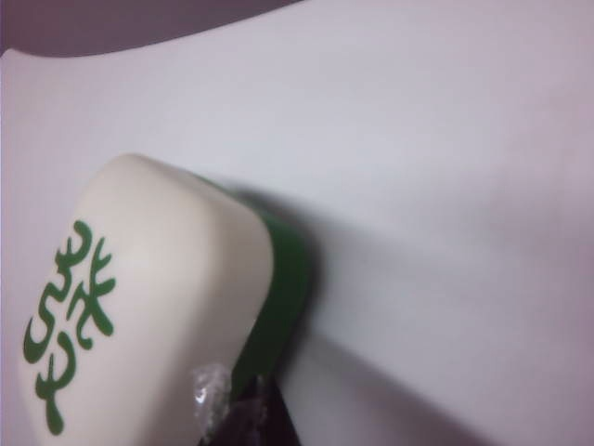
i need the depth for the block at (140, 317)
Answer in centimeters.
10.8
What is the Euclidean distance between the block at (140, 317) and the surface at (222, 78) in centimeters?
17.6
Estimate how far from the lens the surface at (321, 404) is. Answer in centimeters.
15.0
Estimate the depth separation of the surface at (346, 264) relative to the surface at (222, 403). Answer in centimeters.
6.5
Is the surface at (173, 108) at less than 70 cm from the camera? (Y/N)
Y
